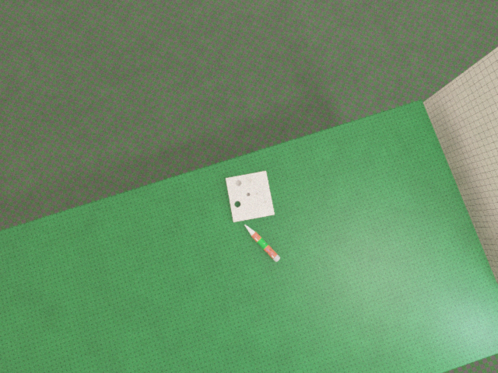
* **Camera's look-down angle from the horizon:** 82°
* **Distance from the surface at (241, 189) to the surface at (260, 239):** 11.7cm
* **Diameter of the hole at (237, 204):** 1.5cm
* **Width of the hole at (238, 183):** 1.3cm
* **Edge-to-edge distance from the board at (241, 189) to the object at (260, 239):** 0.9cm
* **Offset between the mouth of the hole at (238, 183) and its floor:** 0.8cm
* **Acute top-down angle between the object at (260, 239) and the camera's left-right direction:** 46°
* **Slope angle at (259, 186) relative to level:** 0°
